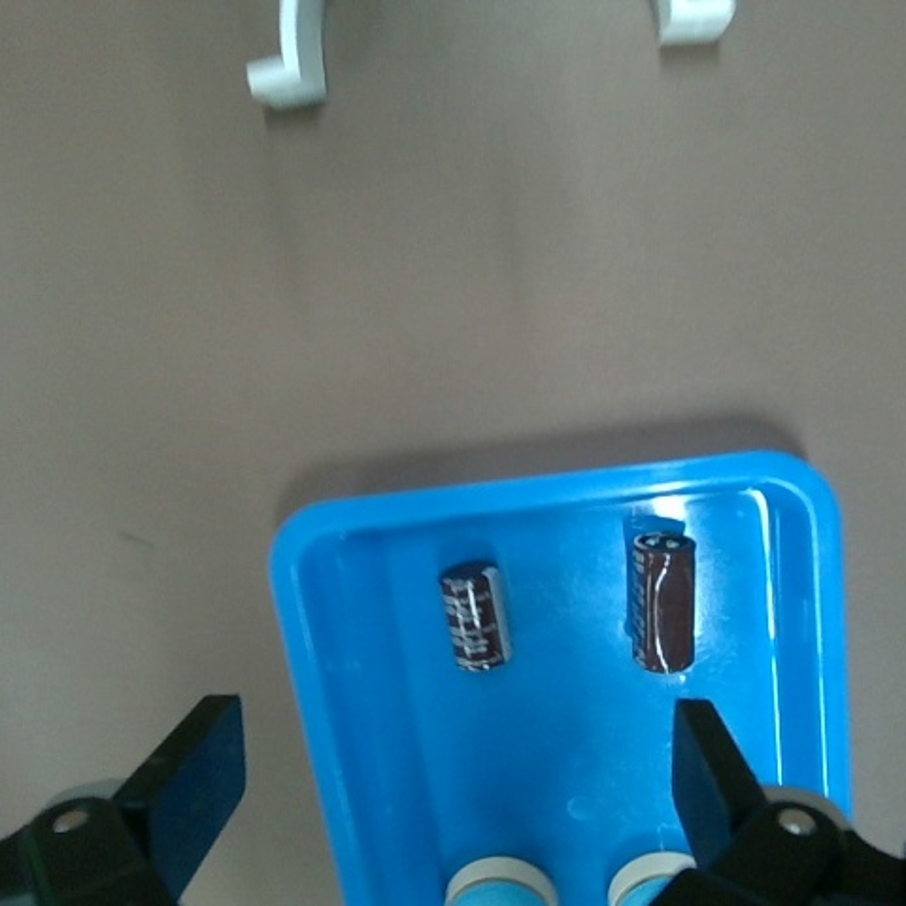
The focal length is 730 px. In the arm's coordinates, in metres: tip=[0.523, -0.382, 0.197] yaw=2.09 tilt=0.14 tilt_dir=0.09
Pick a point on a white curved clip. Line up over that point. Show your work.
White curved clip: at (291, 80)
Spot straight below the gripper: (503, 516)
Error right in the image ≈ -0.085 m
Error up in the image ≈ 0.188 m
Image right, in the arm's axes = (cos(yaw), sin(yaw)) = (cos(2.09), sin(2.09)) = (-0.496, 0.868)
Image up, in the arm's axes = (-sin(yaw), cos(yaw)) = (-0.868, -0.496)
Move = error right * image right + error up * image up = -0.085 * (-0.496, 0.868) + 0.188 * (-0.868, -0.496) = (-0.121, -0.167) m
Goal = tip + move = (0.523, -0.382) + (-0.121, -0.167) = (0.402, -0.549) m
Length of the move = sqrt((-0.121)^2 + (-0.167)^2) = 0.206 m
Lined up to begin with (within 0.02 m)? 0.206 >= 0.02, so no
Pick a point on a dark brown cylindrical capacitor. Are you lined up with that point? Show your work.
Dark brown cylindrical capacitor: at (663, 555)
Spot straight below the gripper: (503, 516)
Error right in the image ≈ 0.072 m
Error up in the image ≈ -0.021 m
Image right, in the arm's axes = (cos(yaw), sin(yaw)) = (cos(2.09), sin(2.09)) = (-0.496, 0.868)
Image up, in the arm's axes = (-sin(yaw), cos(yaw)) = (-0.868, -0.496)
Move = error right * image right + error up * image up = 0.072 * (-0.496, 0.868) + (-0.021) * (-0.868, -0.496) = (-0.017, 0.073) m
Goal = tip + move = (0.523, -0.382) + (-0.017, 0.073) = (0.506, -0.309) m
Length of the move = sqrt((-0.017)^2 + 0.073^2) = 0.075 m
Lined up (within 0.02 m)? 0.075 >= 0.02, so no
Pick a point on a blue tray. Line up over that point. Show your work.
Blue tray: at (533, 759)
Spot straight below the gripper: (503, 516)
Error right in the image ≈ 0.010 m
Error up in the image ≈ -0.145 m
Image right, in the arm's axes = (cos(yaw), sin(yaw)) = (cos(2.09), sin(2.09)) = (-0.496, 0.868)
Image up, in the arm's axes = (-sin(yaw), cos(yaw)) = (-0.868, -0.496)
Move = error right * image right + error up * image up = 0.010 * (-0.496, 0.868) + (-0.145) * (-0.868, -0.496) = (0.121, 0.081) m
Goal = tip + move = (0.523, -0.382) + (0.121, 0.081) = (0.644, -0.301) m
Length of the move = sqrt(0.121^2 + 0.081^2) = 0.146 m
Lined up to begin with (within 0.02 m)? 0.146 >= 0.02, so no
